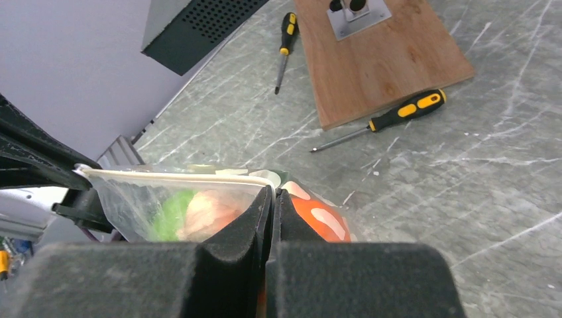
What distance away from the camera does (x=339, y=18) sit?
545 mm

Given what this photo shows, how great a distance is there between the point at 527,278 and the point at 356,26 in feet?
1.449

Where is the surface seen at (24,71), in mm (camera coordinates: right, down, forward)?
(-500, -165, 543)

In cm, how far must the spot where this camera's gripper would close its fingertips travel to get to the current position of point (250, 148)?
37.0

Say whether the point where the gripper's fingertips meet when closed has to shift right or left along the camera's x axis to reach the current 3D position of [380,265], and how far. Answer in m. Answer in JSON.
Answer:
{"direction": "right", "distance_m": 0.016}

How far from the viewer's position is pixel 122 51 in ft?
2.068

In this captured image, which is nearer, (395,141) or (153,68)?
(395,141)

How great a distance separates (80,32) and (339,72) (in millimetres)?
519

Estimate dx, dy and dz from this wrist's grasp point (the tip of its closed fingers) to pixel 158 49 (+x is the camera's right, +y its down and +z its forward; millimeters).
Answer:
(-112, -118, 112)

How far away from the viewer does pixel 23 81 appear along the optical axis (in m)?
0.548

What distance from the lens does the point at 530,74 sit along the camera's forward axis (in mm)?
362

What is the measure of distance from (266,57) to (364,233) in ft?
1.395

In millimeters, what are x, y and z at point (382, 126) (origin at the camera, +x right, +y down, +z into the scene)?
(135, -44, 405)

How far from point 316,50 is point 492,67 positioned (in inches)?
10.99

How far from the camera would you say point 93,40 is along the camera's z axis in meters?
0.588

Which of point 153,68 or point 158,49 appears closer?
point 158,49

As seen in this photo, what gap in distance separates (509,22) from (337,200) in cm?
35.6

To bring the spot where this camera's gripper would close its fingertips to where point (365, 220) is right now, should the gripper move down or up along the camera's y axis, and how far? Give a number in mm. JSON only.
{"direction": "down", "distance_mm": 62}

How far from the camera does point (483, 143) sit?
0.348 m

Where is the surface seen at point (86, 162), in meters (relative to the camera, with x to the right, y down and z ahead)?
(-0.163, 0.004, 0.233)

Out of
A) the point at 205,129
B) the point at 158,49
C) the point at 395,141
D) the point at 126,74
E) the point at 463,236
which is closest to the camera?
the point at 158,49

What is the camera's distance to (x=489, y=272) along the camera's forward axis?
0.948 feet

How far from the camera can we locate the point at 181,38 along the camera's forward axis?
25.5 centimetres

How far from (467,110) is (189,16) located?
35.2cm

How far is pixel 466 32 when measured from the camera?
16.98 inches

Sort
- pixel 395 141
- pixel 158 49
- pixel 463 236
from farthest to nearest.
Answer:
pixel 395 141 > pixel 463 236 > pixel 158 49

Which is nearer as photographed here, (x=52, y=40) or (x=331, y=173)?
(x=331, y=173)
